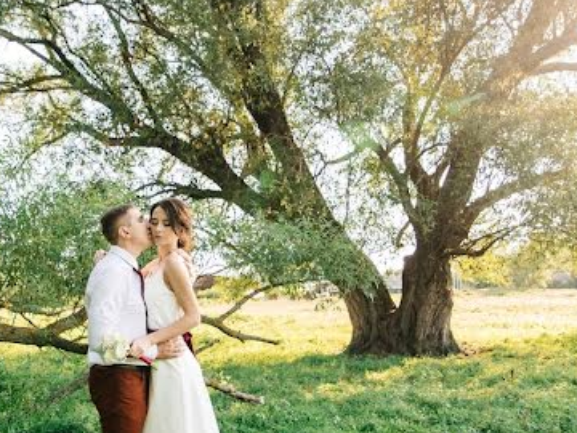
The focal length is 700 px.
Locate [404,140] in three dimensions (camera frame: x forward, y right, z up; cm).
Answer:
(1566, 237, 163)

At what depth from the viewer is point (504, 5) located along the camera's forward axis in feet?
51.5

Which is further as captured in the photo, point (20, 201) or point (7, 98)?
point (7, 98)

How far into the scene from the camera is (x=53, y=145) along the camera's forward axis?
15.0m

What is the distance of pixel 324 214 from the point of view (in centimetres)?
1428

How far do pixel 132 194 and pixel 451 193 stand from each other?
8574 mm

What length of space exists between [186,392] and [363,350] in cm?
1325

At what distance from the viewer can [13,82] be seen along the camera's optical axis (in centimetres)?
1524

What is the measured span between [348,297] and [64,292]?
400 inches

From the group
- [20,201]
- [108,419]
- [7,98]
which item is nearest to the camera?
[108,419]

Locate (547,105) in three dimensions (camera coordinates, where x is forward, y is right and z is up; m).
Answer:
(15.19, 5.03, 2.23)

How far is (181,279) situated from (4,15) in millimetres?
10519

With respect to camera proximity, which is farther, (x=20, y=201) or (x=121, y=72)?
(x=121, y=72)

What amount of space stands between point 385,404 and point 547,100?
8.06 meters

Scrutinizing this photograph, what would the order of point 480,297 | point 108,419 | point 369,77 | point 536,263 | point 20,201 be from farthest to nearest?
1. point 480,297
2. point 536,263
3. point 369,77
4. point 20,201
5. point 108,419

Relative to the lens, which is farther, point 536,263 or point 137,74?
point 536,263

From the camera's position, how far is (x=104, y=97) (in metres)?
14.2

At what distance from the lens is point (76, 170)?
13192 mm

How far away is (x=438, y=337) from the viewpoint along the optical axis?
1783 cm

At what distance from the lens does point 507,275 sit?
813 inches

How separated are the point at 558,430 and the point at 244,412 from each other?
397cm

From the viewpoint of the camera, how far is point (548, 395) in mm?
11747

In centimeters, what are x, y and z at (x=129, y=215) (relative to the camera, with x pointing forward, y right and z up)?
(503, -119, 1)
